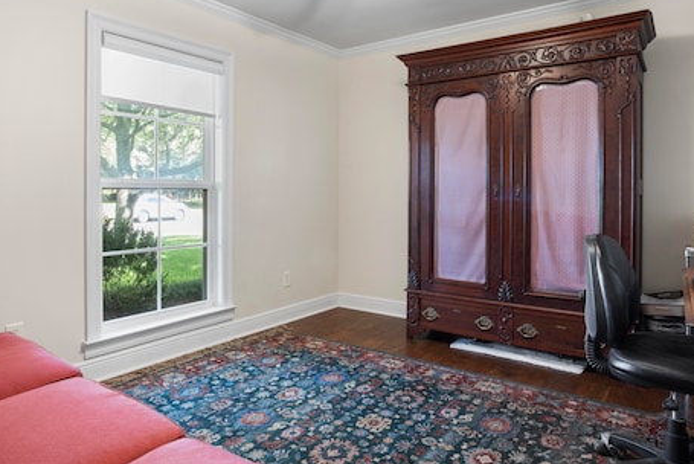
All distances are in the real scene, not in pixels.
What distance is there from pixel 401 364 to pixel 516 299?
0.95 metres

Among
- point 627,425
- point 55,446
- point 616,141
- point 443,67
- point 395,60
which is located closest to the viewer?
point 55,446

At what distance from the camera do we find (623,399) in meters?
2.65

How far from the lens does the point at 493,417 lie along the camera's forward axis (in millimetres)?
2418

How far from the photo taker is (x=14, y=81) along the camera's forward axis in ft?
7.91

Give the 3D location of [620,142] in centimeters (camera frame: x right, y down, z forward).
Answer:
(174, -58, 289)

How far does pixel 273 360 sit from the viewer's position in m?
3.18

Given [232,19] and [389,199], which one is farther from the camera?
[389,199]

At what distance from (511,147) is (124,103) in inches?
107

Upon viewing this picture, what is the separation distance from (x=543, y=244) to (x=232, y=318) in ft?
7.98

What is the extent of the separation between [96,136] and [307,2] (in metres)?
1.81

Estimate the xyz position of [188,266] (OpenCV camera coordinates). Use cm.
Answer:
(-123, 26, 348)

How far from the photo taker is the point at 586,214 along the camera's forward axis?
305cm

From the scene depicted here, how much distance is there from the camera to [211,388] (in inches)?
108

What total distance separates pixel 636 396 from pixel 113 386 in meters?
3.08

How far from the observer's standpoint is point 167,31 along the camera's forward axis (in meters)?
3.09

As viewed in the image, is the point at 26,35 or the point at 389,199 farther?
the point at 389,199

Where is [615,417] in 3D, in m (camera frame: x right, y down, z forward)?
(1.38, 0.95, 2.42)

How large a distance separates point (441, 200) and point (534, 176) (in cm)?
71

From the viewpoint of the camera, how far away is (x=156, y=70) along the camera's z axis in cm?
308

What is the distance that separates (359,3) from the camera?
11.1 ft

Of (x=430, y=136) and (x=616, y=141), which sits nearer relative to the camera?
(x=616, y=141)

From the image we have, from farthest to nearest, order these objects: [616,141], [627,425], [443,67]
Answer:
[443,67]
[616,141]
[627,425]
